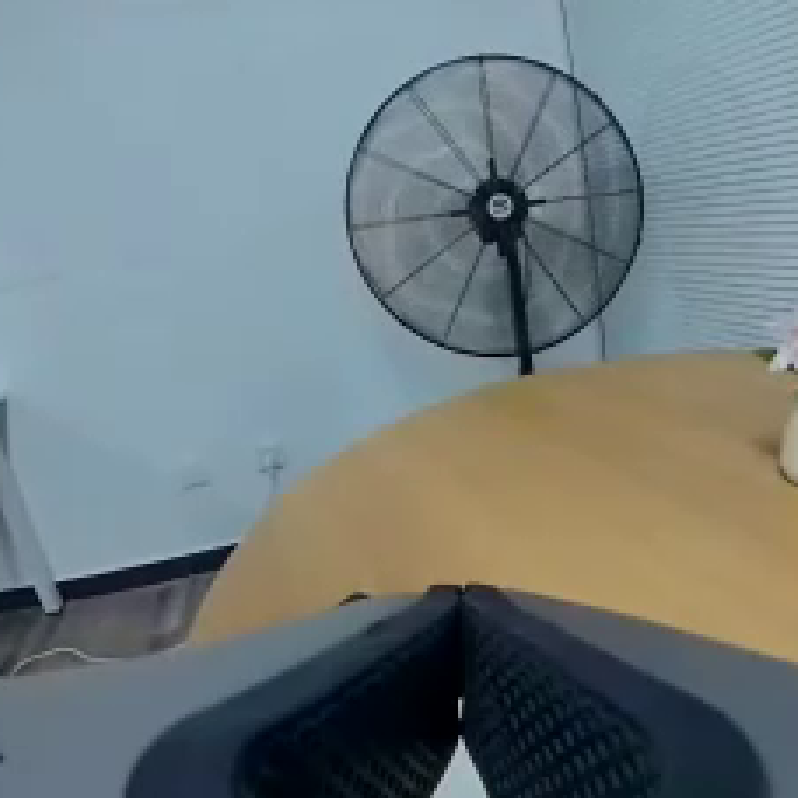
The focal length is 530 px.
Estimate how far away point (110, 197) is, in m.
1.41
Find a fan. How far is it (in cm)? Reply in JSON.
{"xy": [495, 211], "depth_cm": 136.6}
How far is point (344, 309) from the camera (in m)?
1.67
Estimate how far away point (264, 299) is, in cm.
159.2
